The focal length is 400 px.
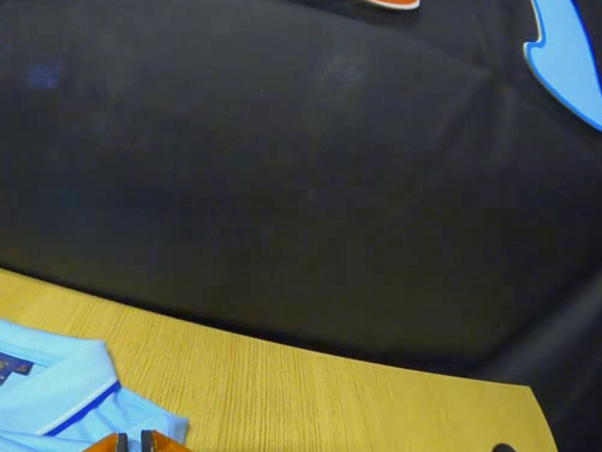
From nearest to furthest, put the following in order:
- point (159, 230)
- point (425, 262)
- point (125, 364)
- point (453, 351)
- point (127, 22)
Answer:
point (127, 22) → point (125, 364) → point (159, 230) → point (425, 262) → point (453, 351)

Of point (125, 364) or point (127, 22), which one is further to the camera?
point (125, 364)

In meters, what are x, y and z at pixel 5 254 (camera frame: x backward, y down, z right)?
(-0.282, 0.026, -0.273)

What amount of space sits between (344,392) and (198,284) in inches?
6.97

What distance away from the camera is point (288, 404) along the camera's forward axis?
0.940 feet

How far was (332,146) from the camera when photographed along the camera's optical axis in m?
0.292

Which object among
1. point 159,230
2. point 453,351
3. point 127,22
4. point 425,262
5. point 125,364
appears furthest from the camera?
point 453,351

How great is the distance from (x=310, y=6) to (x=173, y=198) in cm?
20.5

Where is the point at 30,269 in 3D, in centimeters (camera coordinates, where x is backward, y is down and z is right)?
(-29.6, 4.5, -25.3)

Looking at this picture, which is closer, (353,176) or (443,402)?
(353,176)

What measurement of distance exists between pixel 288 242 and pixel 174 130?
5.35 inches

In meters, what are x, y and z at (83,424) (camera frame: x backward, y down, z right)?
(-0.187, 0.148, -0.129)

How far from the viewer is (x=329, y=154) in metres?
0.294

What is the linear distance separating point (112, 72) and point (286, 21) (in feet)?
0.443

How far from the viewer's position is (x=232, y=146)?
10.95 inches

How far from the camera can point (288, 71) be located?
26.3cm

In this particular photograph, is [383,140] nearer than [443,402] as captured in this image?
Yes

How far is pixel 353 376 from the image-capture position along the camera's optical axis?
354 millimetres

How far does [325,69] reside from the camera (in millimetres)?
267

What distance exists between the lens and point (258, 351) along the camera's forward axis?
0.341 m

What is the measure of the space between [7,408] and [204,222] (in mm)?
217

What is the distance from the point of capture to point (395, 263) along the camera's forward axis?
0.348m
